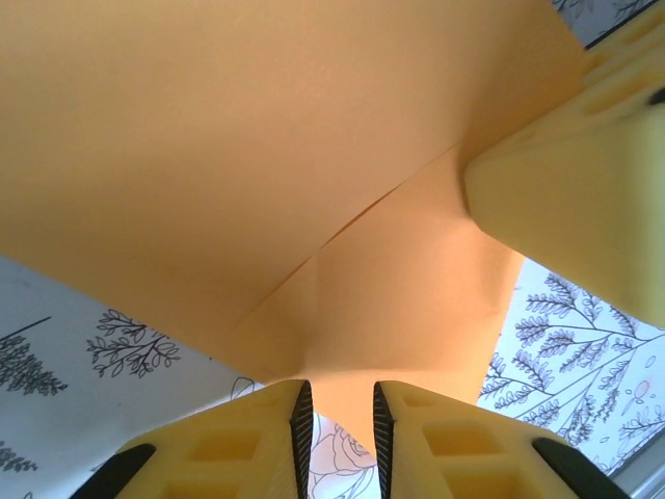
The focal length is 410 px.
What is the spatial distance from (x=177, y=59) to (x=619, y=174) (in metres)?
0.078

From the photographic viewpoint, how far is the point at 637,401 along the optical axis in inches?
7.13

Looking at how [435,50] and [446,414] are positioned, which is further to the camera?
[435,50]

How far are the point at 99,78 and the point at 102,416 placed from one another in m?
0.071

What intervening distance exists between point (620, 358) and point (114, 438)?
0.185 metres

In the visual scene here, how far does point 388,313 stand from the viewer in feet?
0.360

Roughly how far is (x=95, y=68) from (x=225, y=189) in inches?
1.25

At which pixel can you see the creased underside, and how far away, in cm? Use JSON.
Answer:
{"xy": [259, 155], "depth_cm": 8.7}

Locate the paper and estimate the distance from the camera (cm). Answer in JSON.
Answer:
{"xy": [343, 343], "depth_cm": 10.7}

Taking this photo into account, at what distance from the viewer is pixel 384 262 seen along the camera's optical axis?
105mm

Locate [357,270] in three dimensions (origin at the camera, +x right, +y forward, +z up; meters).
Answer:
(0.006, 0.103, -0.005)

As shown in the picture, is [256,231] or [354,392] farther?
[354,392]

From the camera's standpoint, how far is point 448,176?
10.5 centimetres

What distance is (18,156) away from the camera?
7.1cm

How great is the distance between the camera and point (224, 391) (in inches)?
3.91

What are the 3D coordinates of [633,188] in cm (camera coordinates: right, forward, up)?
(4.1, 5.5, 0.8)

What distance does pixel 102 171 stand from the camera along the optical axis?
0.077 meters

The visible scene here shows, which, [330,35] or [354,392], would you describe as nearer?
[330,35]

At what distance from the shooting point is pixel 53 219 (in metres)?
0.076
